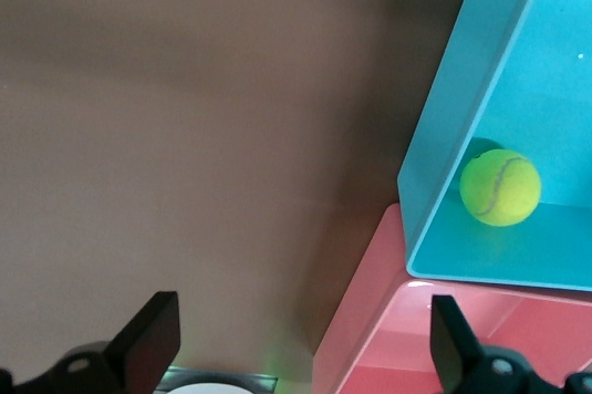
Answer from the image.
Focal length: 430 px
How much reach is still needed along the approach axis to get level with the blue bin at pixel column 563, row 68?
approximately 19.4 centimeters
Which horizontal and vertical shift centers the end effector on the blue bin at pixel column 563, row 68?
right 19.7 centimeters, up 10.3 centimeters
